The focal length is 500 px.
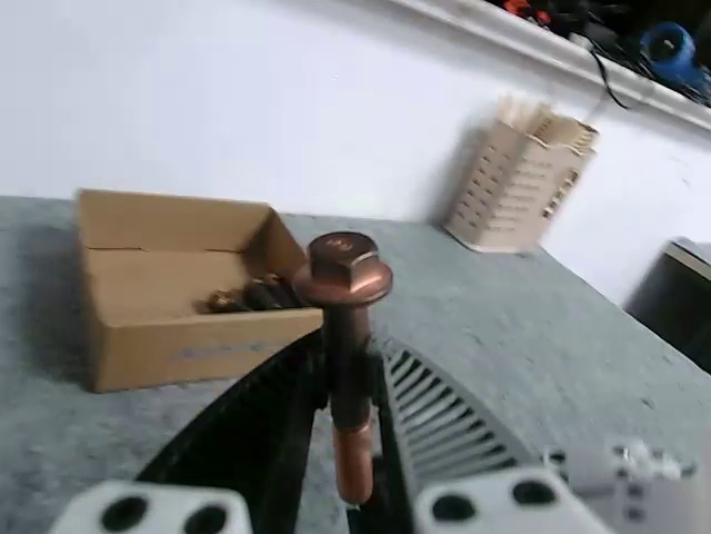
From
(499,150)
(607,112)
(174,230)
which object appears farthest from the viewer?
(607,112)

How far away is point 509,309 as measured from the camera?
1.977ft

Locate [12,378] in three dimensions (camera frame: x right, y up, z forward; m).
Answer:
(-0.191, -0.063, 0.278)

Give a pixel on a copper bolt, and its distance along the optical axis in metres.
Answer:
(348, 333), 0.118 metres

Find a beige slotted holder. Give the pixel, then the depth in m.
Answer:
(519,178), 0.651 m

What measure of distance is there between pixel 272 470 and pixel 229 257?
0.397m

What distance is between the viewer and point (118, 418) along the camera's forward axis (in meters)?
0.281

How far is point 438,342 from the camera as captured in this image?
0.478m

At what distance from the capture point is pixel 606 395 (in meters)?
0.506

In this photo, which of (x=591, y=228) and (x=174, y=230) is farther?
(x=591, y=228)

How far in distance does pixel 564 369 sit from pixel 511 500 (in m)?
0.492

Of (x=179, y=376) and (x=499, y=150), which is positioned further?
(x=499, y=150)

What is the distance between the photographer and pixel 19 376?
281 millimetres

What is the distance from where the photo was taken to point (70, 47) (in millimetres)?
377

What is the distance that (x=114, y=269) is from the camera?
15.48 inches

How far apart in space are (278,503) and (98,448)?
0.220 metres

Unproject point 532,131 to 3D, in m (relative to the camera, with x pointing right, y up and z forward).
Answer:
(0.244, 0.186, 0.696)

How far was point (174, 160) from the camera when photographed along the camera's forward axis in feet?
1.524

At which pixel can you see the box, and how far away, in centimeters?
[133,333], 28.3 centimeters

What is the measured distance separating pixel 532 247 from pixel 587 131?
0.182 m
